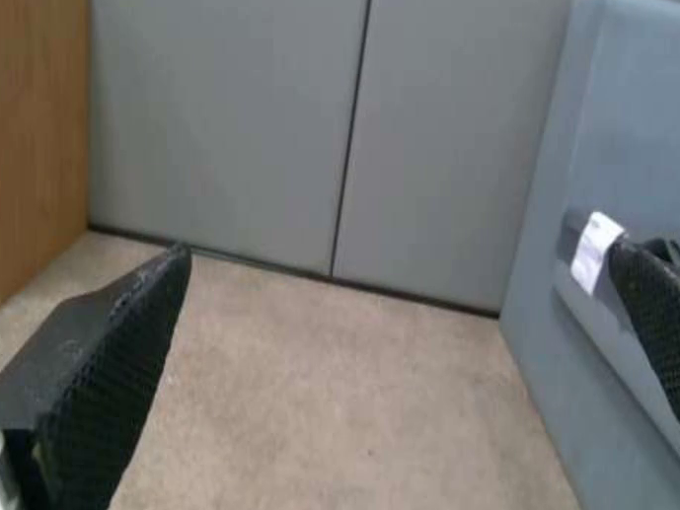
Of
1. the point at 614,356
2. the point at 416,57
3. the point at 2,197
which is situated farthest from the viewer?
the point at 416,57

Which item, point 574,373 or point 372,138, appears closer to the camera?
point 574,373

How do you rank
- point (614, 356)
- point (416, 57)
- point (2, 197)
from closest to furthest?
point (614, 356), point (2, 197), point (416, 57)

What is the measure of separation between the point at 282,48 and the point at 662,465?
2.831 ft

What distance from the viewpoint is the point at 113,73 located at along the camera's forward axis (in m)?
1.047

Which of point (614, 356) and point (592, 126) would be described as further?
point (592, 126)

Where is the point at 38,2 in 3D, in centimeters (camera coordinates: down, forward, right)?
(-32.8, 83.3, -52.1)

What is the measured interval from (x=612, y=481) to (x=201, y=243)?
0.916m

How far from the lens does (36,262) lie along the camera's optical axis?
0.955 meters

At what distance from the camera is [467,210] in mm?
1132

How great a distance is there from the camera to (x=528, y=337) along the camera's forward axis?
934 millimetres

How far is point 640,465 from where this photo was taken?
60.1 cm

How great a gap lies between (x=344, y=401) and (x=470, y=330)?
427 millimetres

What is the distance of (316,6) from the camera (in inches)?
39.26

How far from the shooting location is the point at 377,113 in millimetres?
1067

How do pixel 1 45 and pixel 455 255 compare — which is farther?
pixel 455 255

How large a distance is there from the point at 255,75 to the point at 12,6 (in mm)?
437

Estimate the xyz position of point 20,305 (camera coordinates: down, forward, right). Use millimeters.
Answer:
(67, 870, -568)

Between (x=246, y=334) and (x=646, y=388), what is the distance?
2.185 ft

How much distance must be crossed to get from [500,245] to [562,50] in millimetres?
356

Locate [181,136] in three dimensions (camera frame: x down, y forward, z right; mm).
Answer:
(-201, 1093, -358)

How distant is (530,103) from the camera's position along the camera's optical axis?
3.424 feet

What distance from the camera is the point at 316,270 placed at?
119.5 centimetres
